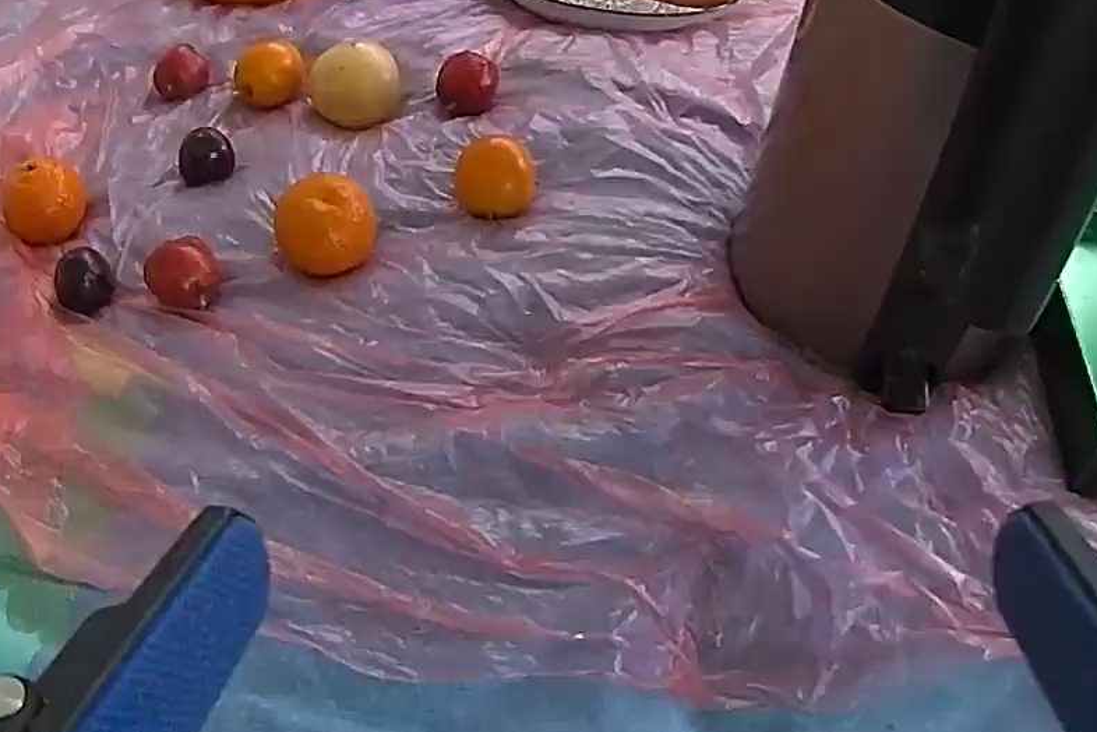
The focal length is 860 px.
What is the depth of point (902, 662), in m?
0.244
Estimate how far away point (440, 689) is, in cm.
22.6
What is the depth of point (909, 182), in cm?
29.8
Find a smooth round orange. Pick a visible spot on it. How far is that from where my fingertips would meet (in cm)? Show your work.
Where the fingertips would meet: pixel (640, 494), depth ≈ 12.9 cm
Smooth round orange: pixel (320, 227), depth ≈ 34.3 cm
Ahead = object depth - fingertip depth = 34.3 - 12.9 = 21.4 cm
Right of the fingertips ≈ -13.2 cm
Down from the fingertips ≈ -4.9 cm
Total distance = √(ahead² + right² + down²) = √(21.4² + (-13.2)² + (-4.9)²) = 25.6 cm
